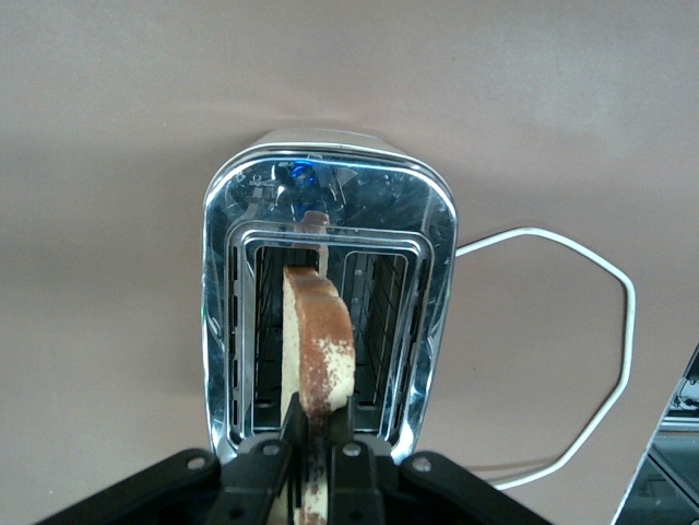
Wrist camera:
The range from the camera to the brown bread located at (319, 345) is 14.3 cm.
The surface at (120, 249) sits 41.8 cm from the camera.
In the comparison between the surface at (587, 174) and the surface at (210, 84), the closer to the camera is the surface at (210, 84).
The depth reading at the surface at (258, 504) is 8.9 cm.
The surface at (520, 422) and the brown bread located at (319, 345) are 49.7 cm apart.
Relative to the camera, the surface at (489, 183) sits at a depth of 43.0 cm.
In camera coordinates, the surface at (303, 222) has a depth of 23.9 cm.
